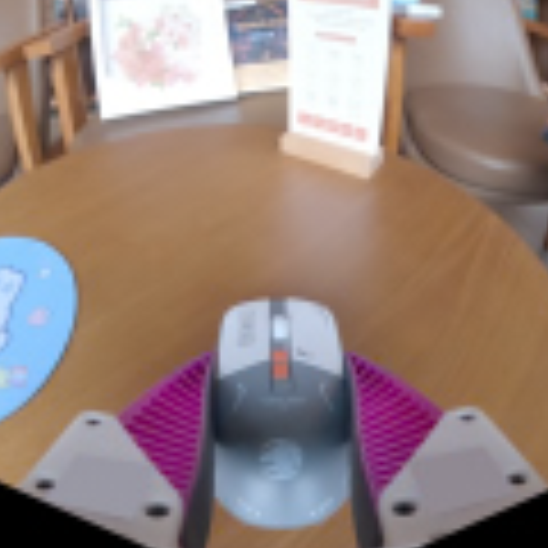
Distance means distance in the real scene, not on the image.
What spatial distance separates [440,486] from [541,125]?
916 mm

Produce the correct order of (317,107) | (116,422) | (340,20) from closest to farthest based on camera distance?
(116,422) → (340,20) → (317,107)

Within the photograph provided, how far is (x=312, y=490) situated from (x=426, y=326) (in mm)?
158

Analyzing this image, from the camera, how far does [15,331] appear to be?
0.250 meters

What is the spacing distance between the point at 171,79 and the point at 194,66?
0.056 m

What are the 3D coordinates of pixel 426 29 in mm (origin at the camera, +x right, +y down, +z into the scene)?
(264, -405, 551)

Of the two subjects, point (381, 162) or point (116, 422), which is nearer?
point (116, 422)

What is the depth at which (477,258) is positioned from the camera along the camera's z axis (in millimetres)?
300

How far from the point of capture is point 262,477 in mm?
132

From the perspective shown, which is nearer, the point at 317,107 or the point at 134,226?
the point at 134,226

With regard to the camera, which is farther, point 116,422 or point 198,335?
point 198,335

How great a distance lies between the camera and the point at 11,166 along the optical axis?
27.36 inches

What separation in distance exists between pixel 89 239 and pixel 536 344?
366 mm

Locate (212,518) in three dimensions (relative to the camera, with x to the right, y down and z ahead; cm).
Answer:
(-3.2, 12.8, 17.5)

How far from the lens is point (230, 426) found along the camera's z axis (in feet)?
0.429

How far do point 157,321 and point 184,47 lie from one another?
2.168 ft

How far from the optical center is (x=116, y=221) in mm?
341

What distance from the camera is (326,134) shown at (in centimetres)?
39.1

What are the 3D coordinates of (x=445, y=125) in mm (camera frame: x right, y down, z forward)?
(332, -276, 682)

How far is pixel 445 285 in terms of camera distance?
11.08 inches

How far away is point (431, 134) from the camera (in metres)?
0.665

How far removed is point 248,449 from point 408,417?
0.180 ft

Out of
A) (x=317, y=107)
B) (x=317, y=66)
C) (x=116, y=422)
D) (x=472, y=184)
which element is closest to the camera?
(x=116, y=422)
